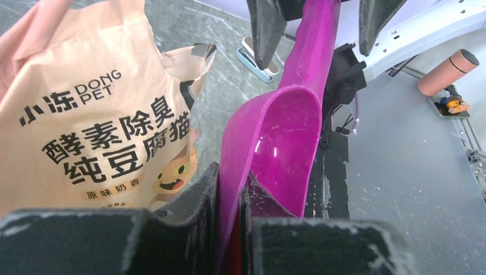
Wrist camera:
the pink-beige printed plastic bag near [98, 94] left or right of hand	left
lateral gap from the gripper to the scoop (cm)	right by 2.5
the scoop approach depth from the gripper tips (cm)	2.5
